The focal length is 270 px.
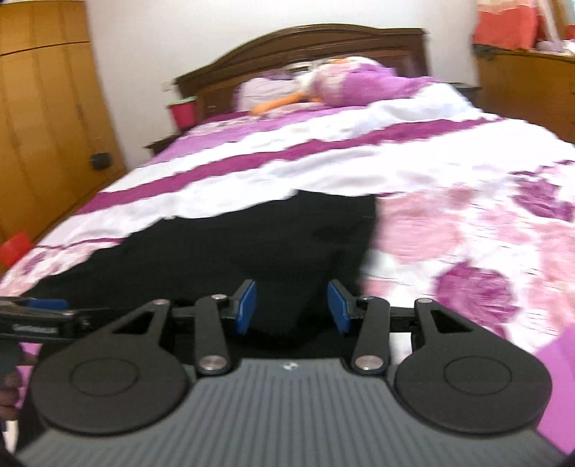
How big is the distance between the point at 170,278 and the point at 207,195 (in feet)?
0.758

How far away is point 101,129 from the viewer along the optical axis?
210.8 cm

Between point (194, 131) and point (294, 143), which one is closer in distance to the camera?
point (294, 143)

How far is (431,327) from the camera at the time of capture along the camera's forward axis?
0.221 feet

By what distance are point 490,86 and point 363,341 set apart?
241.2 cm

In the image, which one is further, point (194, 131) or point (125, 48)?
point (125, 48)

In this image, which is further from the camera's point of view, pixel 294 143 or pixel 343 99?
pixel 343 99

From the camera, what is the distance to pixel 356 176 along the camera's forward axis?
401 millimetres

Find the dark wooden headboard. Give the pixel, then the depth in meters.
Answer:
[306,40], 1.749 meters

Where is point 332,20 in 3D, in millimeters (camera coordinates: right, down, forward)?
(323, -1598, 1658)

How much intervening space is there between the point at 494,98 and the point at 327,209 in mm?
2178

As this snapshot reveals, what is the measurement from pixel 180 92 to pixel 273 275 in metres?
2.373

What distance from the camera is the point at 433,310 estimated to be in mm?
78

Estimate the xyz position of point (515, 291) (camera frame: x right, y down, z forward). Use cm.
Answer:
(20.2, 6.3, 17.1)

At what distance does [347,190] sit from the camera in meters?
0.391

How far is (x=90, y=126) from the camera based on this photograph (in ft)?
6.407

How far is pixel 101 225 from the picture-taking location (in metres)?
0.536

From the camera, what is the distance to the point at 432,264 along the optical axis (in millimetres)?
232
